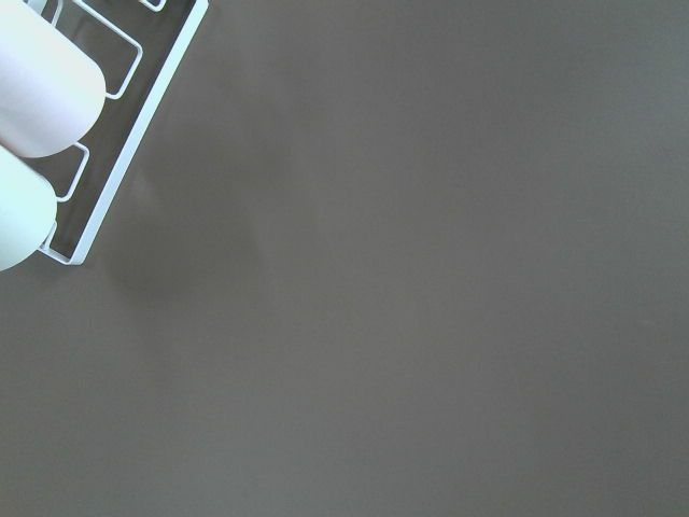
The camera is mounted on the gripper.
**Question:** Tell me how far it is between the rack seen at (x=108, y=183) and the surface at (x=230, y=292). Answer in m. Digits only.
**Answer:** 0.131

**Question:** What's the depth of the surface at (x=230, y=292) in this frame, in m? Digits only.
**Answer:** 0.380

**Question:** Using depth, how far is the surface at (x=204, y=40) from the surface at (x=211, y=357), in m? Digits only.
**Answer:** 0.244

**Question:** Tell me how far it is between the surface at (x=662, y=489) and the surface at (x=292, y=59). Answer in m. Digits only.
**Answer:** 0.398

**Question:** How much is the distance from the surface at (x=395, y=475) to the surface at (x=601, y=476), in m? Digits only.
**Answer:** 0.139

